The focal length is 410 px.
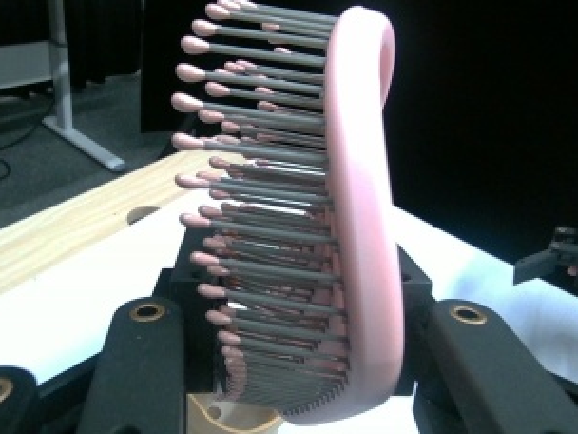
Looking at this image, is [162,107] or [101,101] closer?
[162,107]

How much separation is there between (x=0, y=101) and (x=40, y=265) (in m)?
1.90

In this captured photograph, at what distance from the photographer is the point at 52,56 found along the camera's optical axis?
1499mm

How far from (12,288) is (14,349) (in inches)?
3.23

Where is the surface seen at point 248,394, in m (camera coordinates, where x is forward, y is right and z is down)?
(0.083, -0.008, 0.036)

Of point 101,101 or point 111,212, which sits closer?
point 111,212

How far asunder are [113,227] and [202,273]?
397 mm

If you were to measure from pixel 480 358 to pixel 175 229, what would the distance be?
395 mm

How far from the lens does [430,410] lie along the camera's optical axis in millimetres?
76

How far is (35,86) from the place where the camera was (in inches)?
73.64

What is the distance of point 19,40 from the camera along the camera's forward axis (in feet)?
4.69

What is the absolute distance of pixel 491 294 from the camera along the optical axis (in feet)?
1.56

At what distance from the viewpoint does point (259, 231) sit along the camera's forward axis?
0.07 m

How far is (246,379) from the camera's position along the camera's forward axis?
0.08 metres

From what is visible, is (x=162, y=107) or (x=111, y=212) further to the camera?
(x=162, y=107)

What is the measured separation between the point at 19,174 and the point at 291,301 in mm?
1715

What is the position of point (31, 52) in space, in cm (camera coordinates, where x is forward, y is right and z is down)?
(146.4, -98.2, -63.0)

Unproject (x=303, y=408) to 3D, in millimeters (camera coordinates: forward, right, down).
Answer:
(82, 3, 38)

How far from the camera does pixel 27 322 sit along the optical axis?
0.983 ft

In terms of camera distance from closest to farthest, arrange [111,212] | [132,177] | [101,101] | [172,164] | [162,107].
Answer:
1. [111,212]
2. [132,177]
3. [172,164]
4. [162,107]
5. [101,101]

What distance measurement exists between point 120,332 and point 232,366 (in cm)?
2.4

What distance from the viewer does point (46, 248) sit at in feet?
1.27

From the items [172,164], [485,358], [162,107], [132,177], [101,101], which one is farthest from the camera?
[101,101]
